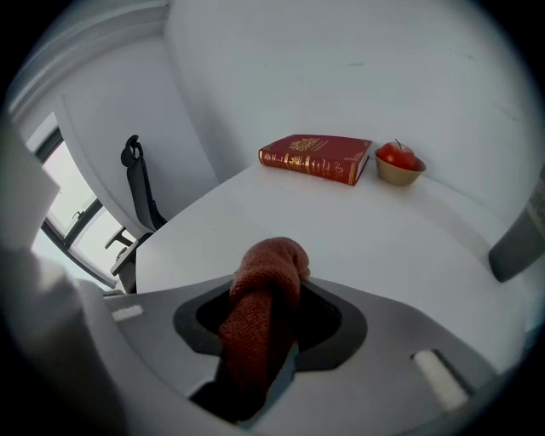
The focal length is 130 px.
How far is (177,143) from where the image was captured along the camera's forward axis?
954mm

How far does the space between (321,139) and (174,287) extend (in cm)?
48.1

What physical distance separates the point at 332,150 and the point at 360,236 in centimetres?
20.7

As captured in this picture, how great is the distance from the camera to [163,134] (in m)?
0.834

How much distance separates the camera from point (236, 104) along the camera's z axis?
19.46 inches

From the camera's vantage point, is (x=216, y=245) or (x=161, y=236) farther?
(x=161, y=236)

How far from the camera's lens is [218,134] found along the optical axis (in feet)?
2.524

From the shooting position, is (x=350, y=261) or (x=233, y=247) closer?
(x=350, y=261)

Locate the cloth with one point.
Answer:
[262,293]

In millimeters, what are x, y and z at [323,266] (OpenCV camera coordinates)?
(61, 62, 143)

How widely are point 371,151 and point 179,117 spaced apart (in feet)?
4.733

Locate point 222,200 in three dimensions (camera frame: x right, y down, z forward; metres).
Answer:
(-0.118, -0.034, 0.295)

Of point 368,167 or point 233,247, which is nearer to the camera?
point 233,247

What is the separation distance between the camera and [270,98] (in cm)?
37.8

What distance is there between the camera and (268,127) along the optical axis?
1.569ft

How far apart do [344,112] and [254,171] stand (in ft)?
1.013

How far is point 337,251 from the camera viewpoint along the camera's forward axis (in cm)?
15.1

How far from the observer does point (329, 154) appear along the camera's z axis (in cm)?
24.9
